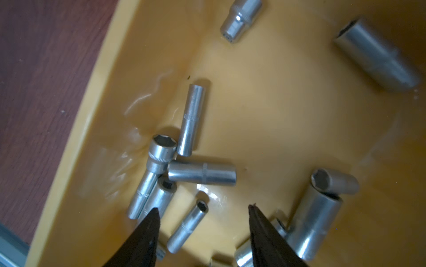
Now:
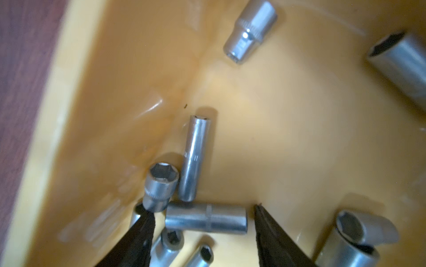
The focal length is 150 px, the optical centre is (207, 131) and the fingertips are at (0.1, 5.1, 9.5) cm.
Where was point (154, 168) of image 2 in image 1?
[156, 138]
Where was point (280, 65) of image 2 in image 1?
[265, 45]
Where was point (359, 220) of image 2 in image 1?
[327, 173]
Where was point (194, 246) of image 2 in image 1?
[193, 202]
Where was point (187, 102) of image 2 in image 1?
[189, 73]
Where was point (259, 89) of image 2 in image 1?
[248, 65]
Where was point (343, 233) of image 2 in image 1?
[315, 186]
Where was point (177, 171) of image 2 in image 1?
[175, 141]
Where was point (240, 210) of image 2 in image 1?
[231, 167]
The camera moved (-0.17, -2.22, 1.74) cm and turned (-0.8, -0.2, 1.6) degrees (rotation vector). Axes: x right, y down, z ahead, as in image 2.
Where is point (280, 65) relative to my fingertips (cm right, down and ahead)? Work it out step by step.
Same point in image 1: (265, 45)
Lens distortion: small, but non-square pixels can throw off triangulation
Depth ≈ 7.8 cm
Right of the camera ≈ 3.8 cm
Down from the camera ≈ -3.2 cm
From the fingertips = (right, down, depth) − fingertips = (3.8, -3.2, 7.8) − (0.1, 5.1, 9.5) = (3.7, -8.3, -1.7) cm
If I closed now, would that point be between the fingertips? no
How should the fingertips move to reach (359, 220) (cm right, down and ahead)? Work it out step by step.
Same point in image 1: (327, 173)
Lens distortion: small
Without the rotation = (327, 173) rotated by (0.8, 0.2, -1.6) degrees = (329, 167)
Shift in y = 167 − 220 = -53 px
Pixels from centre = 167 − 131 = 36 px
Depth = (focal length × move down − pixels from centre × move ahead) ÷ shift = (150 × (-2.22) − 36 × 1.74) ÷ (-53) = (-333 − 62.64) ÷ (-53) = -395.64 ÷ (-53) = 7.5 cm
Right of the camera ≈ 7.6 cm
Down from the camera ≈ 4.1 cm
From the fingertips = (right, down, depth) − fingertips = (7.6, 4.1, 7.5) − (0.1, 5.1, 9.5) = (7.5, -1.0, -2.0) cm
If I closed now, would that point be between the fingertips? no
